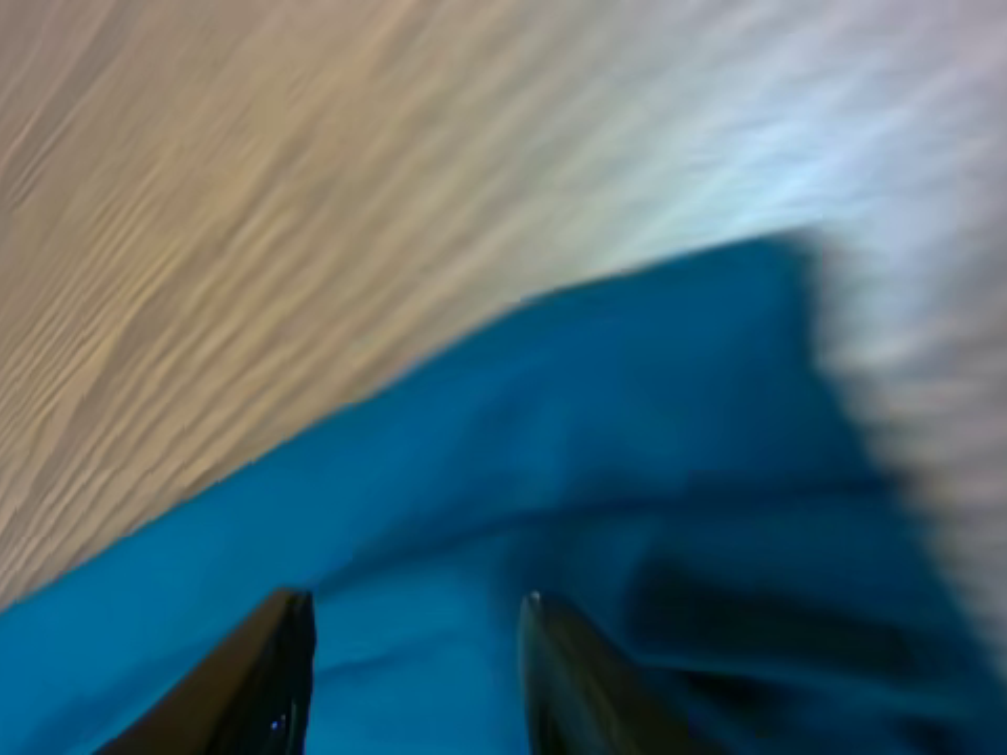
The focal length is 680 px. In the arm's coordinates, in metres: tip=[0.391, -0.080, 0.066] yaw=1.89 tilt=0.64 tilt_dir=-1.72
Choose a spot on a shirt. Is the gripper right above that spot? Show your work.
Shirt: at (590, 439)
Spot straight below the gripper: (595, 485)
Offset right in the image ≈ -0.002 m
Offset up in the image ≈ 0.011 m
Image right, in the arm's axes = (cos(yaw), sin(yaw)) = (cos(1.89), sin(1.89)) = (-0.314, 0.949)
Image up, in the arm's axes = (-sin(yaw), cos(yaw)) = (-0.949, -0.314)
Move = offset right × image right + offset up × image up = -0.002 × (-0.314, 0.949) + 0.011 × (-0.949, -0.314) = (-0.010, -0.005) m
Goal = tip + move = (0.391, -0.080) + (-0.010, -0.005) = (0.381, -0.085) m
Distance to move = √((-0.010)² + (-0.005)²) = 0.011 m
Lined up (within 0.02 m)? 0.011 < 0.02, so yes
